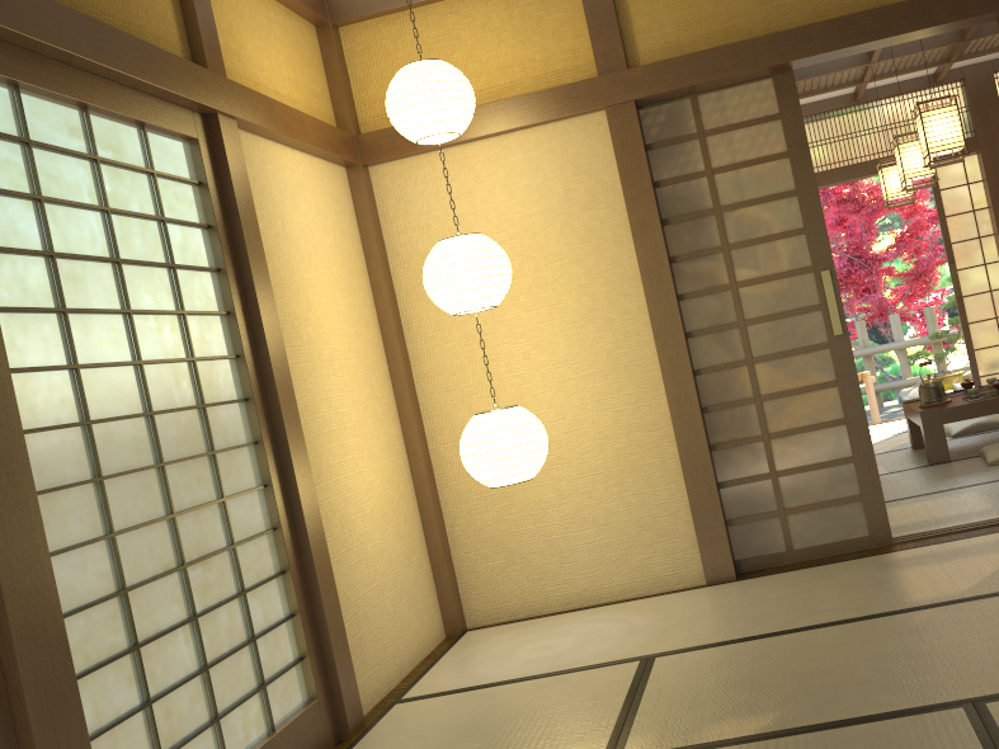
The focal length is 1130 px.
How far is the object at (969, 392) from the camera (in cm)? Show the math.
Edges: (951, 391), (996, 391)
Physical size: about 32.1 cm
Size in pixels = 996 - 951 = 45 px
Depth = focal length * physical size / size in pixels = 1130 * 32.1 / 45 = 806.1 cm
